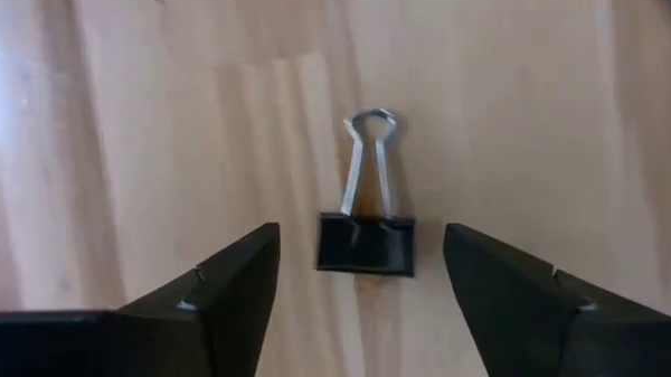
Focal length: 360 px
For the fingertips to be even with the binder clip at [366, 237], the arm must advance 0.02 m.
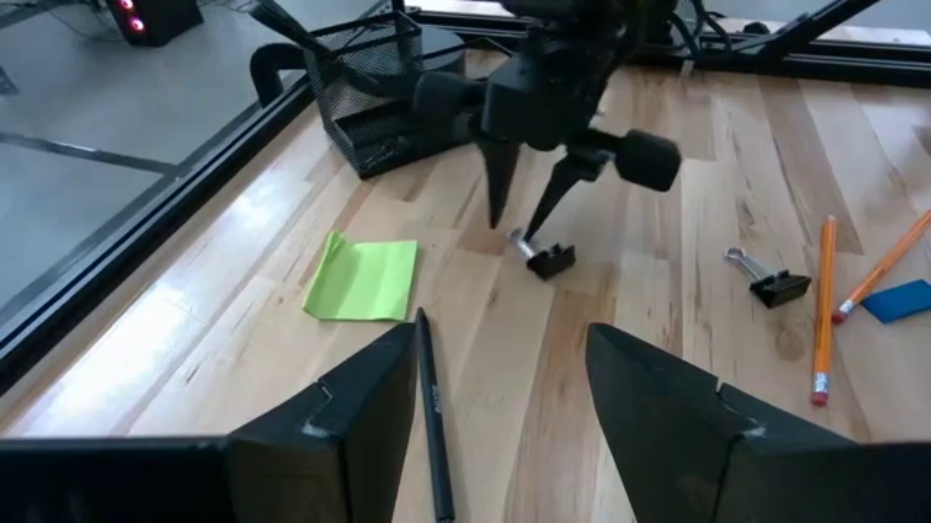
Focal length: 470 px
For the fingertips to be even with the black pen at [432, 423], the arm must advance 0.13 m.
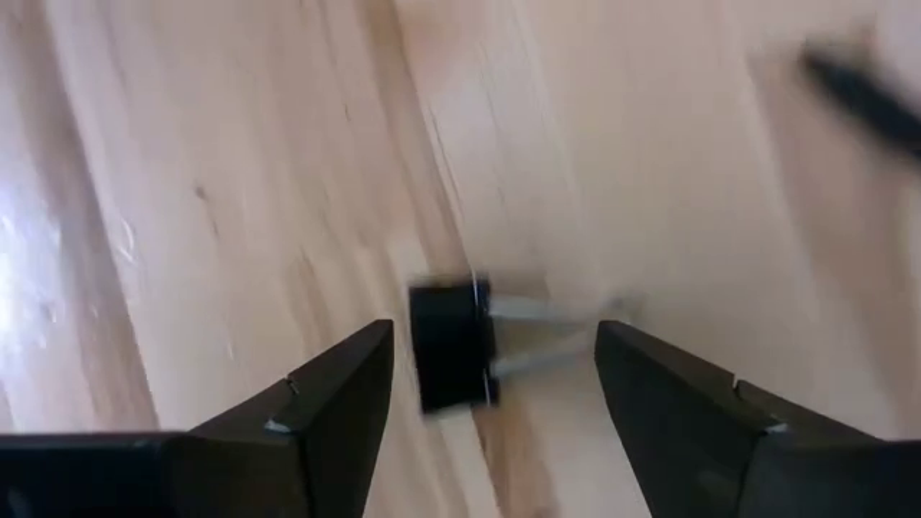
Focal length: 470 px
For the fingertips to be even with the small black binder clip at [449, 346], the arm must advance 0.01 m.
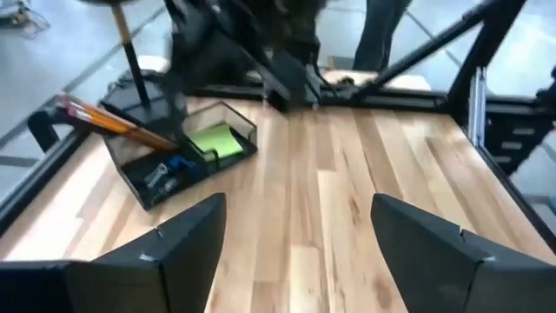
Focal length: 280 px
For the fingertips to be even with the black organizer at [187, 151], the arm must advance 0.32 m.
